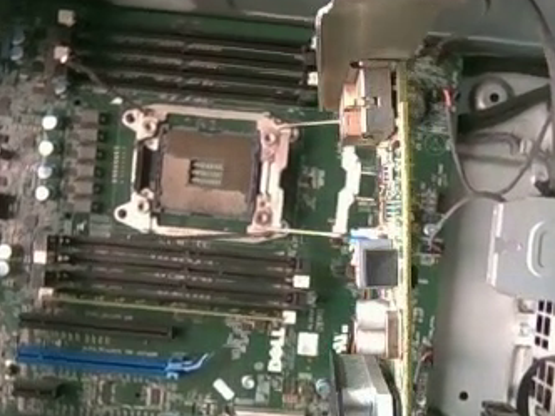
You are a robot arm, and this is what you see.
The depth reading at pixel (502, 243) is 30.5 cm.
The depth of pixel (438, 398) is 39.5 cm.
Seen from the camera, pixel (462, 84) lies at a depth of 40.5 cm.
